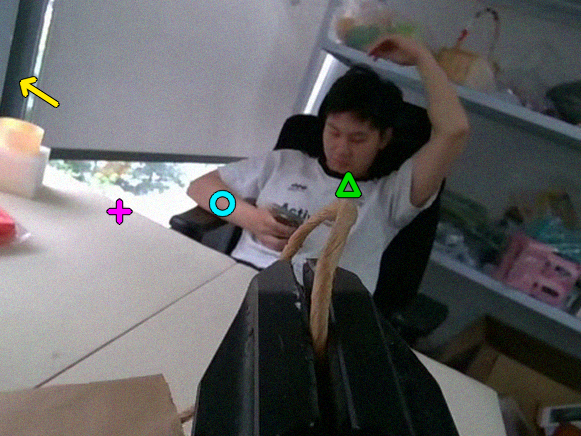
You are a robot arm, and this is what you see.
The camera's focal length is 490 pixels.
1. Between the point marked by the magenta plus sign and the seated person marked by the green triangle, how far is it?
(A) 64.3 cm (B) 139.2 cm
(A)
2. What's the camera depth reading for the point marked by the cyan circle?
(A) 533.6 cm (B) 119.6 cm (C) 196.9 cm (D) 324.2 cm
(B)
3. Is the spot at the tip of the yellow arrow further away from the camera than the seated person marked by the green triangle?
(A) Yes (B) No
(B)
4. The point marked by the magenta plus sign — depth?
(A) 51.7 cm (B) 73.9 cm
(B)
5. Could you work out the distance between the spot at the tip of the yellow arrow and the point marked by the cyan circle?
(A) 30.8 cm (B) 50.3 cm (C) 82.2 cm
(B)
